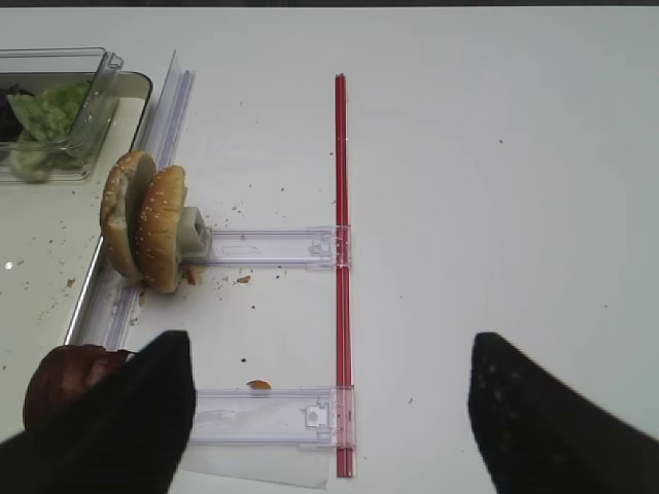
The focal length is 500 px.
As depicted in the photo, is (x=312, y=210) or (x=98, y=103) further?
(x=98, y=103)

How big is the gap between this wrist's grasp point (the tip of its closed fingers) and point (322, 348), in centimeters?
24.4

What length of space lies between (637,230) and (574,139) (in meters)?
0.110

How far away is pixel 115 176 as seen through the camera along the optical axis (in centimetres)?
32.9

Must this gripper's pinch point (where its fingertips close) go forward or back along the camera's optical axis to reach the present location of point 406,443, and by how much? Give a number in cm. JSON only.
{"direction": "forward", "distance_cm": 20.0}

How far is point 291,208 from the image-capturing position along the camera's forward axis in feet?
1.428

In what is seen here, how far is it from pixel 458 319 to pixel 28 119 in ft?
1.364

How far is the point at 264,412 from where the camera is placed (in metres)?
0.331

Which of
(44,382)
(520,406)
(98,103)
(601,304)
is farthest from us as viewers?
(98,103)

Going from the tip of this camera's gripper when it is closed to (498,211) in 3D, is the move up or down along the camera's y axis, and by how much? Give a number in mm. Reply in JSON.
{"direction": "up", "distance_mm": 50}

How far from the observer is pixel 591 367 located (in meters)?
0.349

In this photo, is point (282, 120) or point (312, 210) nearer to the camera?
point (312, 210)

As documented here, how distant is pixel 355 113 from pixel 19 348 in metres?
0.352

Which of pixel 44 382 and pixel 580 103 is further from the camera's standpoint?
pixel 580 103

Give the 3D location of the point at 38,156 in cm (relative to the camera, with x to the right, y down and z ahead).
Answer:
(-25.2, -6.4, 43.5)

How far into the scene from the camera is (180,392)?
0.109 metres

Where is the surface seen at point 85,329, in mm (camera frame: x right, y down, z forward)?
(-177, 71, 364)

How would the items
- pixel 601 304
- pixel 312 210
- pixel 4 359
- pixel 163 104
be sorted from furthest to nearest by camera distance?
pixel 163 104, pixel 312 210, pixel 601 304, pixel 4 359

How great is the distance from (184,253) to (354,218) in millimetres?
142

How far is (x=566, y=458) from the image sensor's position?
75 mm

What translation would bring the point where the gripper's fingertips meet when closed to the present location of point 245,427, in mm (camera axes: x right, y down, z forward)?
(-56, 93, 206)

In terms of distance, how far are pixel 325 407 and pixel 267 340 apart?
0.209ft

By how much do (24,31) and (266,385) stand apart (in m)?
0.531

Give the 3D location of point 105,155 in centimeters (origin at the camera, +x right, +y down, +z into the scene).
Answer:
(-21.1, -7.0, 47.1)

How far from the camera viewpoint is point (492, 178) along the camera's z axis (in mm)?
456

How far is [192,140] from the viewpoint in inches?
19.15

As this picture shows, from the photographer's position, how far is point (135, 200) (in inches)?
13.45
